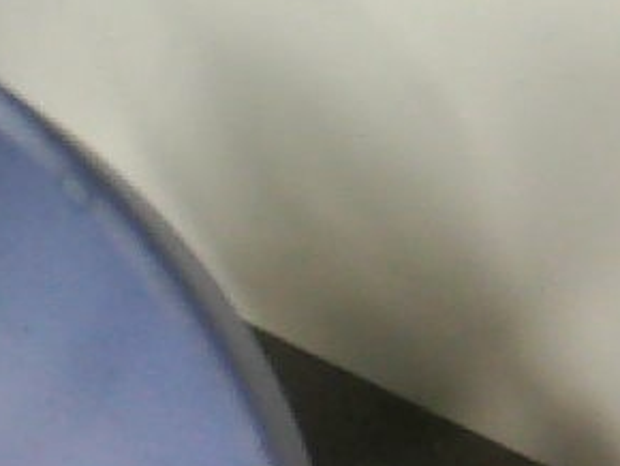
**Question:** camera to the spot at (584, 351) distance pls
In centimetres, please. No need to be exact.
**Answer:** I'd say 34 cm.

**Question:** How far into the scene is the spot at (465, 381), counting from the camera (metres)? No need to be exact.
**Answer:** It's roughly 0.39 m from the lens.

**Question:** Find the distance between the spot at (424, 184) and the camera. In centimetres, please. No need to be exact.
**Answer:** Around 34 cm.

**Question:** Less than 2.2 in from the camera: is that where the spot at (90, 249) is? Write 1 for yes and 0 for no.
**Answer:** 0

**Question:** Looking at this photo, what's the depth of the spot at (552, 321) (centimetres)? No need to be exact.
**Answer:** Looks like 34 cm.

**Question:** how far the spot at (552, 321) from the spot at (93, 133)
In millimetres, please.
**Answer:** That's roughly 199 mm.

